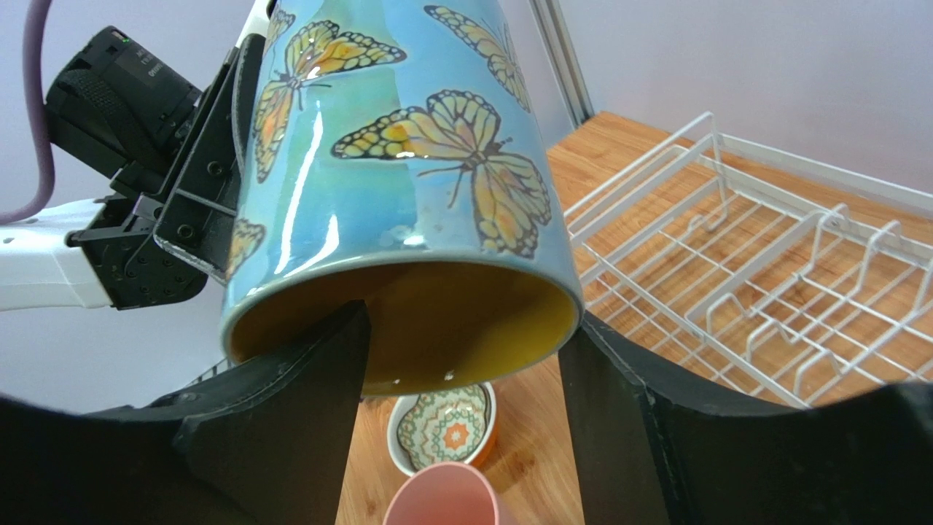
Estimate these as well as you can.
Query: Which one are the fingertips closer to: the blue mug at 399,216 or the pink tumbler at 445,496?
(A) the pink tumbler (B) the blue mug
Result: B
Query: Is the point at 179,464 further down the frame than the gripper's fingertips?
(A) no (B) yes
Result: B
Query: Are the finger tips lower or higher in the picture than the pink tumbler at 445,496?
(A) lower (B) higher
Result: B
